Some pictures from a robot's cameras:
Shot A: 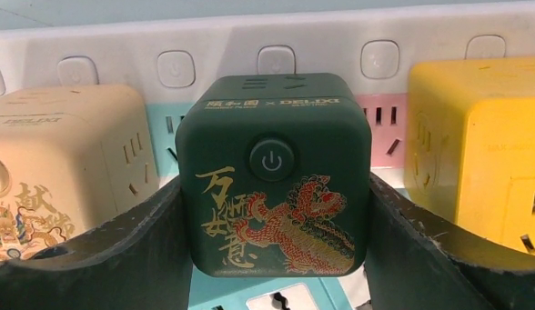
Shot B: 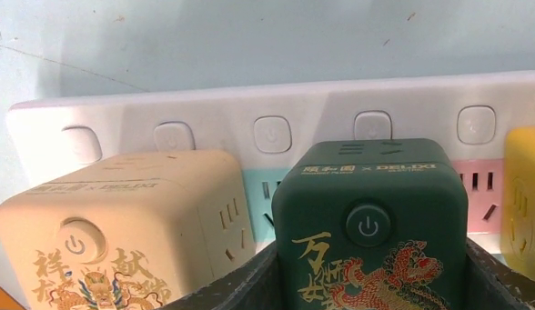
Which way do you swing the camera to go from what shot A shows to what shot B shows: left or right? left
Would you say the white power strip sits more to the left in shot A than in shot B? yes
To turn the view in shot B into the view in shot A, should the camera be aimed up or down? down
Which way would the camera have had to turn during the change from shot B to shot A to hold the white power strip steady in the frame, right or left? left
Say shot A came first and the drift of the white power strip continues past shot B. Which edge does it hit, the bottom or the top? the bottom
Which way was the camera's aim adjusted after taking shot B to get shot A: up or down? down
